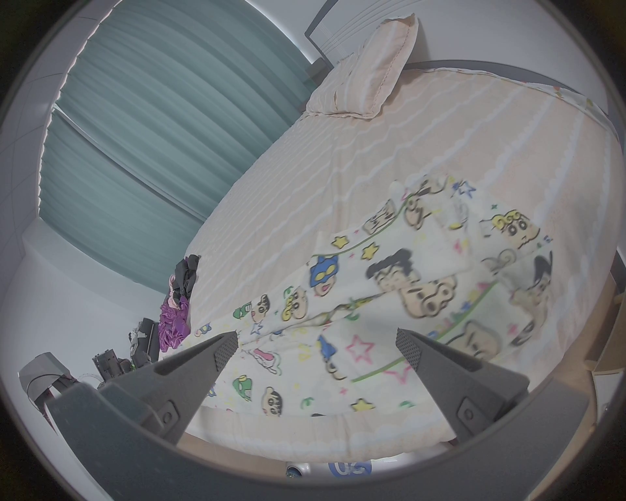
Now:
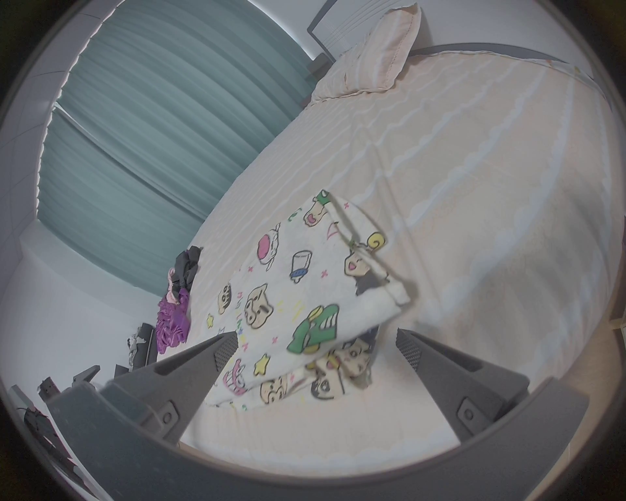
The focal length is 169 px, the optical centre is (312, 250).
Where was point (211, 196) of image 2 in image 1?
[210, 199]
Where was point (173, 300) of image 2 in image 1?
[174, 305]
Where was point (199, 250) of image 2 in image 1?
[197, 258]
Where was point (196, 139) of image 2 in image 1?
[195, 143]
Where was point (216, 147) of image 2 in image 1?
[215, 152]
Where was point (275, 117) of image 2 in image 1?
[274, 123]
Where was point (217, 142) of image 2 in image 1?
[215, 146]
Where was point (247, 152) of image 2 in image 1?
[245, 157]
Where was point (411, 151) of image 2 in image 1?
[366, 218]
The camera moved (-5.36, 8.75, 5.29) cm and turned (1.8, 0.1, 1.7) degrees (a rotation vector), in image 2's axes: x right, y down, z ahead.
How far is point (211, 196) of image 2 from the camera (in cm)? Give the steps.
Match in image 1: (210, 199)
Lens distortion: too large to triangulate
Depth ≈ 142.4 cm
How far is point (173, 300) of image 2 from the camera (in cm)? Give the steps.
Match in image 1: (174, 305)
Lens distortion: too large to triangulate
Depth ≈ 59.9 cm
